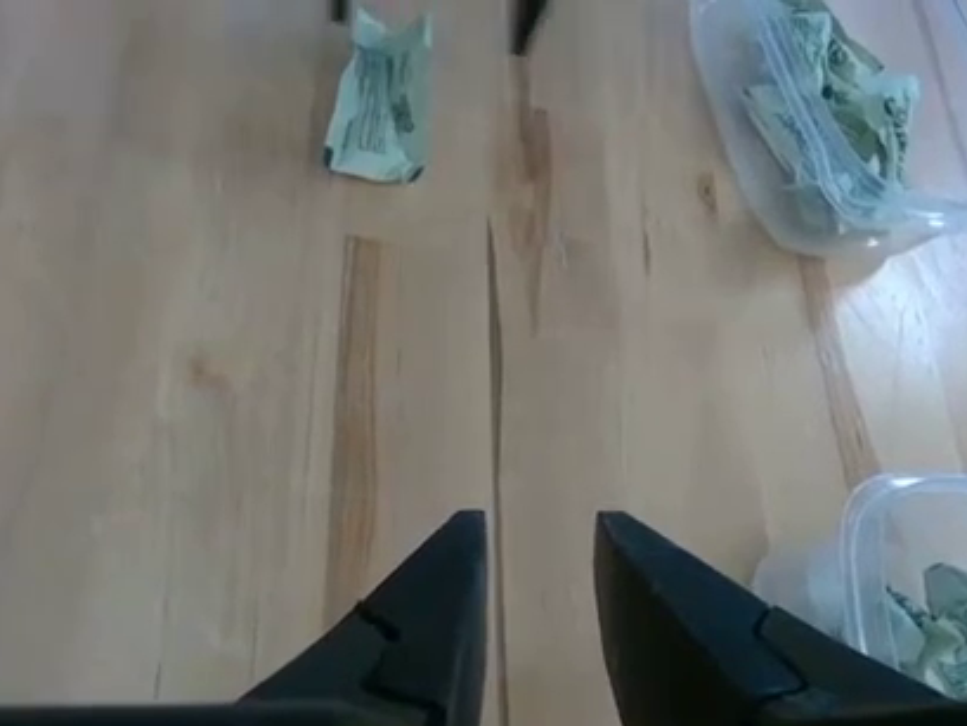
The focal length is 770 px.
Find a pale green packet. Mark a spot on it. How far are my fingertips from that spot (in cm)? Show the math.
Where the fingertips would meet: pixel (560, 552), depth ≈ 10.9 cm
Pale green packet: pixel (381, 114), depth ≈ 23.8 cm
Forward = object depth − fingertip depth = 23.8 − 10.9 = 12.9 cm
Right of the fingertips ≈ -4.3 cm
Down from the fingertips ≈ -11.3 cm
Total distance = √(forward² + right² + down²) = √(12.9² + (-4.3)² + (-11.3)²) = 17.7 cm
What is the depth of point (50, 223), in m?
0.19
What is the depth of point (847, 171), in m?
0.25
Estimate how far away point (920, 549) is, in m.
0.21
